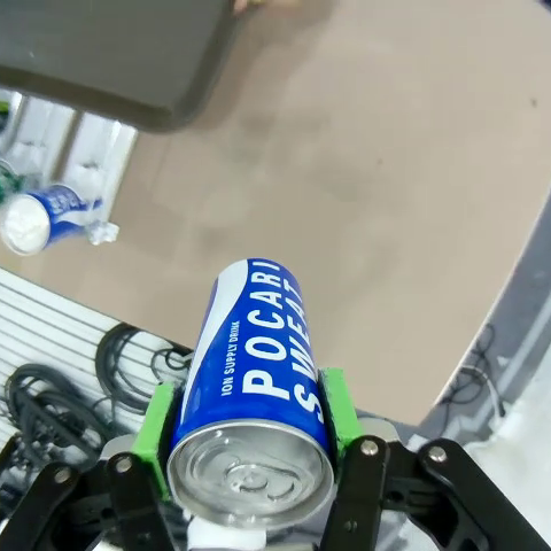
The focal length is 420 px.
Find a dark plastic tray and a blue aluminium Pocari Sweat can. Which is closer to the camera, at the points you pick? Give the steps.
Dark plastic tray: at (134, 62), depth ≈ 27.1 cm
Blue aluminium Pocari Sweat can: at (249, 459), depth ≈ 10.8 cm
Depths: 10.8 < 27.1
Answer: blue aluminium Pocari Sweat can
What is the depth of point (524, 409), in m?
1.482
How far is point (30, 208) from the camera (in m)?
0.296
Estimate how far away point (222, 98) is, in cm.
40.9
